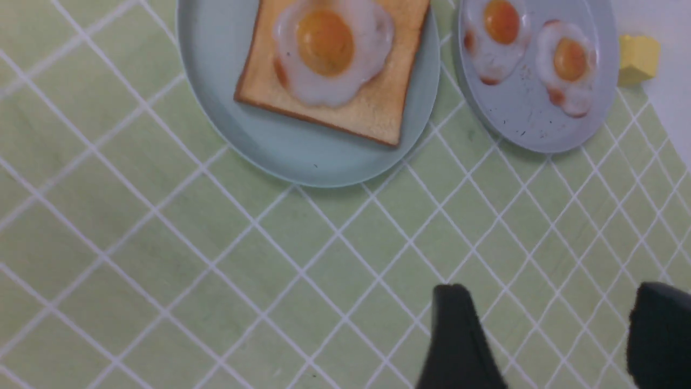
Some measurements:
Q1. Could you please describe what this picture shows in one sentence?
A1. Two dark gripper fingers are above a green surface with a white criss-cross pattern, where one plate holds a slice of toast topped with a fried egg, another holds two fried eggs, and a yellow cube sits at the right.

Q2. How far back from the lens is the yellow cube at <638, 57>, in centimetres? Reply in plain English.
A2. I'd estimate 47.0 centimeters.

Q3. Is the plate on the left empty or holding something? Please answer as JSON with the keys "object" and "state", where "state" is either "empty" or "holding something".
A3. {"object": "left plate", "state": "holding something"}

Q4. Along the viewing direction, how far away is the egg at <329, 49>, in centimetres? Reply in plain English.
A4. Maybe 31.0 centimeters.

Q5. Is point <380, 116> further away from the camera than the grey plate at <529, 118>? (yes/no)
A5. no

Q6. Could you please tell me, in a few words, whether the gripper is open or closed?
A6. The gripper is open.

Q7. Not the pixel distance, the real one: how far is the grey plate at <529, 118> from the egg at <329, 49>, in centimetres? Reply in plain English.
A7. Close to 22.5 centimeters.

